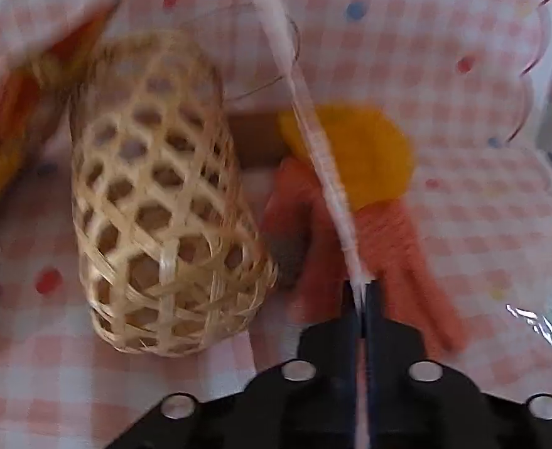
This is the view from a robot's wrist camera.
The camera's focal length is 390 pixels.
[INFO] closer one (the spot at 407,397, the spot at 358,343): The spot at 407,397
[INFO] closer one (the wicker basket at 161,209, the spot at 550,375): The wicker basket at 161,209
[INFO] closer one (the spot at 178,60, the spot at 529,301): The spot at 178,60
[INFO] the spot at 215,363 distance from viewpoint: 15.0 cm
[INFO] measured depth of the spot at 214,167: 13.8 cm
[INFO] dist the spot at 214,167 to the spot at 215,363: 7.7 cm
